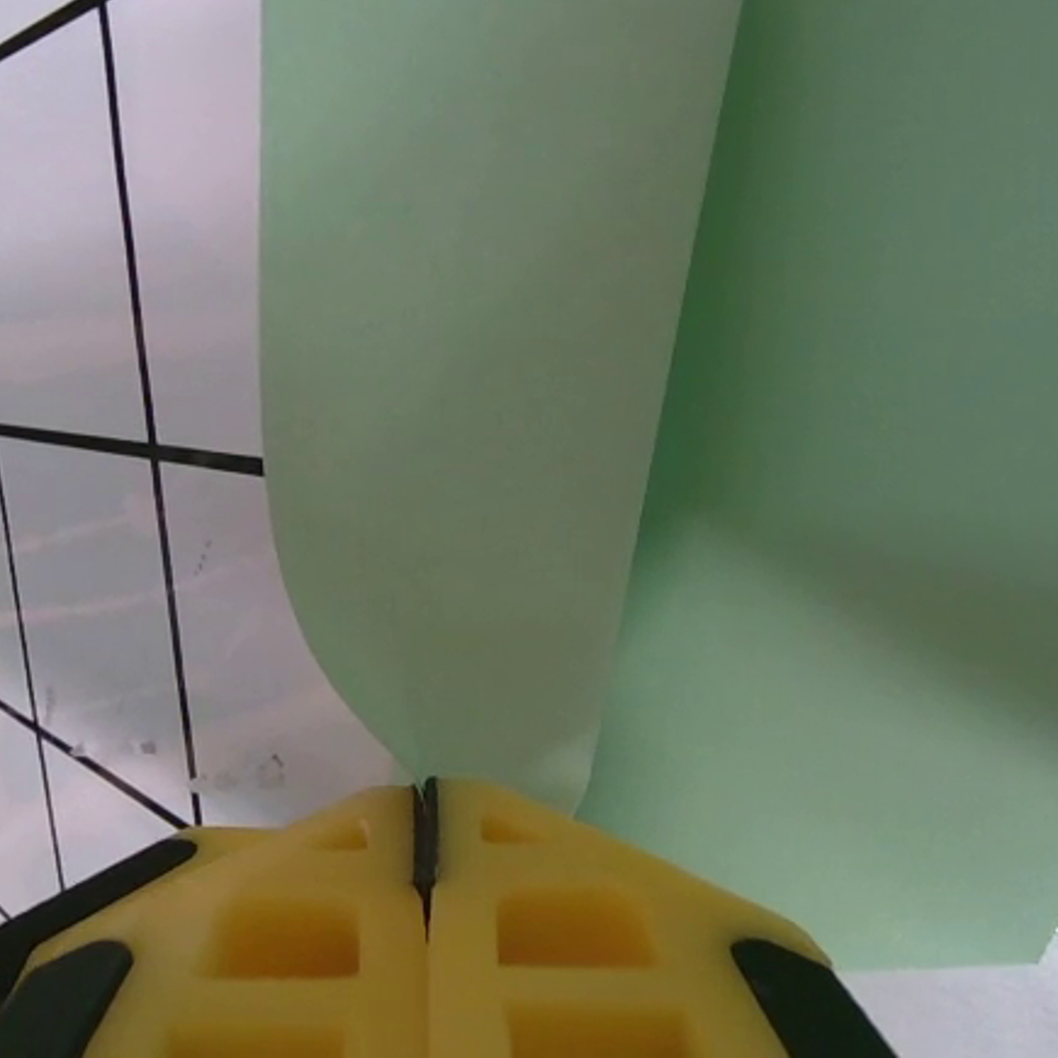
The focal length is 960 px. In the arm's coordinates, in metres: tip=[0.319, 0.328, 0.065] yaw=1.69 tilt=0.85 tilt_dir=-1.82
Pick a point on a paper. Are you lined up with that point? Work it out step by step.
Paper: at (901, 691)
Spot straight below the gripper: (709, 686)
Error right in the image ≈ 0.024 m
Error up in the image ≈ 0.006 m
Image right, in the arm's axes = (cos(yaw), sin(yaw)) = (cos(1.69), sin(1.69)) = (-0.119, 0.993)
Image up, in the arm's axes = (-sin(yaw), cos(yaw)) = (-0.993, -0.119)
Move = error right × image right + error up × image up = 0.024 × (-0.119, 0.993) + 0.006 × (-0.993, -0.119) = (-0.009, 0.023) m
Target = tip + move = (0.319, 0.328) + (-0.009, 0.023) = (0.310, 0.351) m
Distance to move = √((-0.009)² + 0.023²) = 0.025 m
Lined up (within 0.02 m)? 0.025 ≥ 0.02, so no
